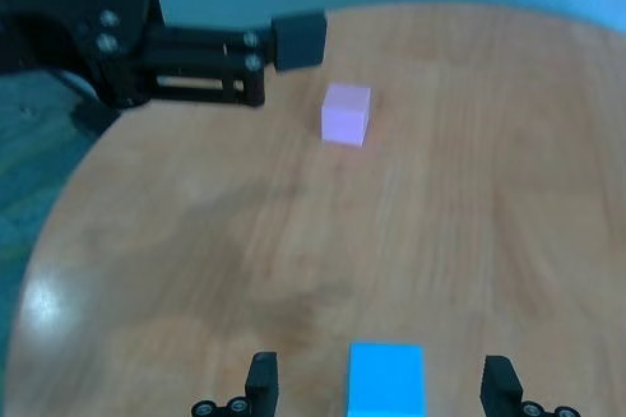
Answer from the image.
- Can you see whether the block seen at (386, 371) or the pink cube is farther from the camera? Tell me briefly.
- The pink cube, by depth.
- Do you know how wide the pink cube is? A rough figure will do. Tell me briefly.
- Approximately 3 cm.
